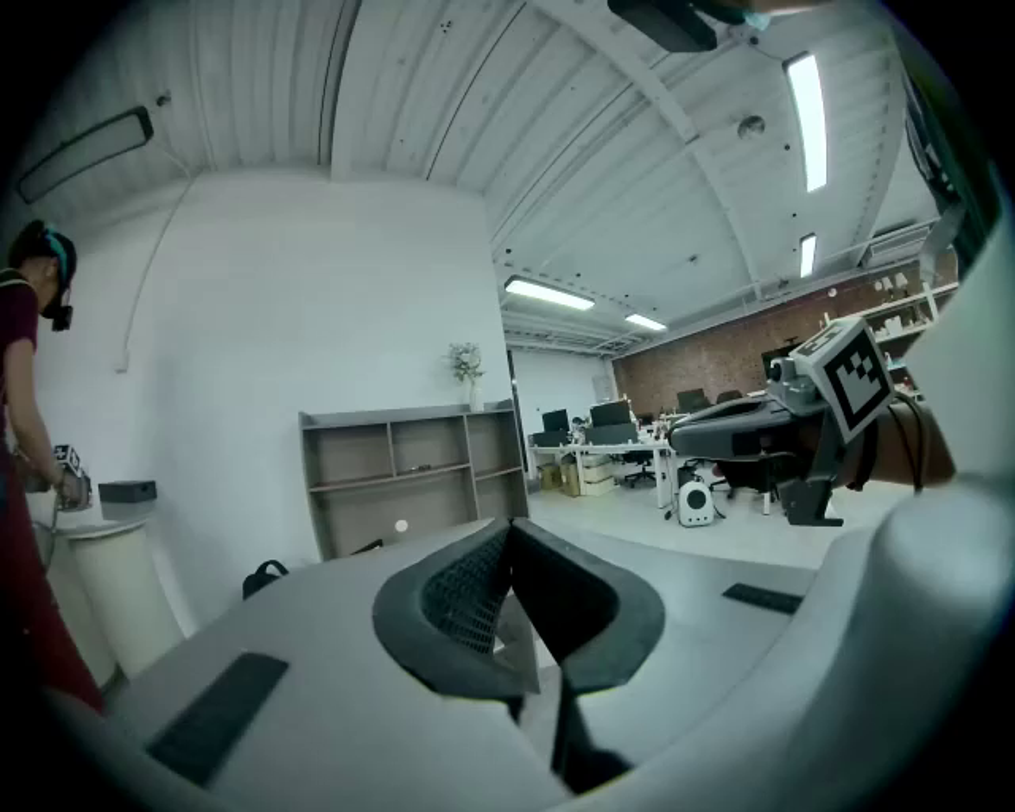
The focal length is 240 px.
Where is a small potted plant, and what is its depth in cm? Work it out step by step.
Position in the image: (467, 359)
Endpoints: (464, 345), (470, 408)
Apparent span = √((470 − 464)² + (408 − 345)²) = 63 px
Physical span ≈ 33.0 cm
Distance from the camera = focal length × physical span ÷ apparent span = 240 × 33.0 ÷ 63 = 125.7 cm
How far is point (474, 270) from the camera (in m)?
1.514
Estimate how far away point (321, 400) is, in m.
0.970
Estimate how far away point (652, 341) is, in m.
5.800
